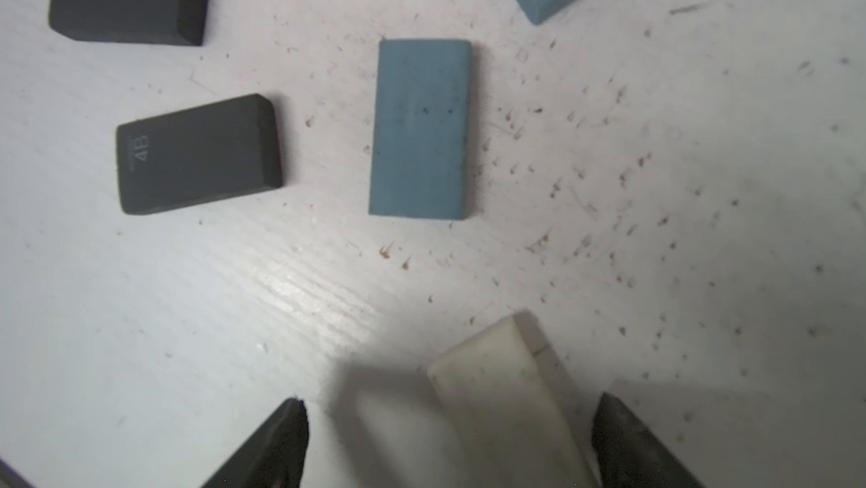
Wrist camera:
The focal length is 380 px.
After the wrist spins the camera half a turn around its viewing axis, where would the blue eraser at <421, 127> be relative to the black eraser at <198, 153>: left or right?
left

If the black eraser at <198, 153> were shoved sideways into the blue eraser at <421, 127>, which side of the black eraser at <198, 153> would take the hit, right or left, as the camera sees it?
right

